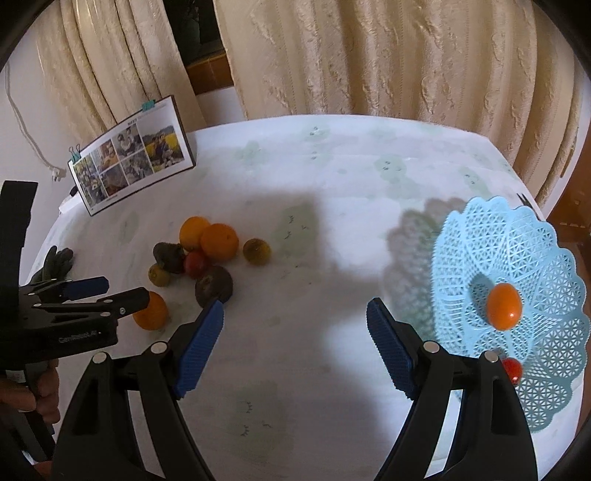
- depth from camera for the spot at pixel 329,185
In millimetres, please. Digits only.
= 272
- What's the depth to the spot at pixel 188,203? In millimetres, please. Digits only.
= 300
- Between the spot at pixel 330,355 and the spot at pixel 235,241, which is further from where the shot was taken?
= spot at pixel 235,241
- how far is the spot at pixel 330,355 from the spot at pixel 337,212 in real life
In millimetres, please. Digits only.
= 149
